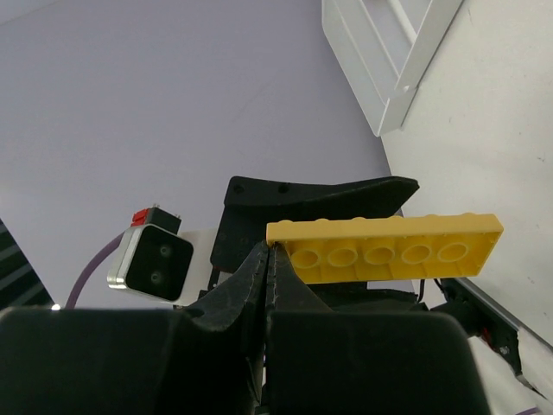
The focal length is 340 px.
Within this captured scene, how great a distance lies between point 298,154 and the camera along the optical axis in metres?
0.767

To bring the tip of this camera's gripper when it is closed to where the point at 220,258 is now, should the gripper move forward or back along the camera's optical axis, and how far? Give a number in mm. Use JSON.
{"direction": "forward", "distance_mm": 66}

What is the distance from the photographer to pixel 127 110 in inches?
27.93

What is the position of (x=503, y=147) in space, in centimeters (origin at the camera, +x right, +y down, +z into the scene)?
(22.8, -6.0, 34.8)

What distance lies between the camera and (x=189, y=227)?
0.783 metres

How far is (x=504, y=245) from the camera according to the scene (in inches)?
16.29

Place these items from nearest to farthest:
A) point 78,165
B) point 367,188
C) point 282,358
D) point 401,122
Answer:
point 282,358 < point 367,188 < point 401,122 < point 78,165

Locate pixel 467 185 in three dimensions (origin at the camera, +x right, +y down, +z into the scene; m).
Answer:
(0.245, -0.027, 0.446)

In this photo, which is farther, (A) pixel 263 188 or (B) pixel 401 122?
(B) pixel 401 122

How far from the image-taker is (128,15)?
66.7 cm

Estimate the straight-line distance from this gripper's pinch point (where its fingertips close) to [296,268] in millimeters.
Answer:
16

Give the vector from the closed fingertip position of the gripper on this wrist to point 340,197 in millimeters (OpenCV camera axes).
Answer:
(35, -23, 32)

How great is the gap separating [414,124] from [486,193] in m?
0.177

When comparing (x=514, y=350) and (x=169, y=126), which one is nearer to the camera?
(x=514, y=350)

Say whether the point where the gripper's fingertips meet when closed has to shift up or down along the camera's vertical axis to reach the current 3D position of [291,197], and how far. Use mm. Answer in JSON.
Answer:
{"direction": "up", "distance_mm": 23}

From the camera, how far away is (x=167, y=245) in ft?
0.721

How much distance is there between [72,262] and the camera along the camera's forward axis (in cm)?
77.6

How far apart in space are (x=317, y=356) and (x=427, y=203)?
631mm

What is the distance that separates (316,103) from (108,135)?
1.486 ft

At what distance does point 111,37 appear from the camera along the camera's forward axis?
2.214ft

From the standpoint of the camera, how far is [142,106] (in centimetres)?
71.1

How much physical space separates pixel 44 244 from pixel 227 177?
0.442 meters

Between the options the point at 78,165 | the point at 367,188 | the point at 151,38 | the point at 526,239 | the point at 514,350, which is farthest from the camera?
the point at 78,165

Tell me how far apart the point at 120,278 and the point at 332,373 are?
0.197 m

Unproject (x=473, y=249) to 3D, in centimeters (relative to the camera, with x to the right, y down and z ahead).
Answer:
(8.4, 1.9, 14.8)

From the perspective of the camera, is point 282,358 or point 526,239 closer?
point 282,358

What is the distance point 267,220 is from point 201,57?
600mm
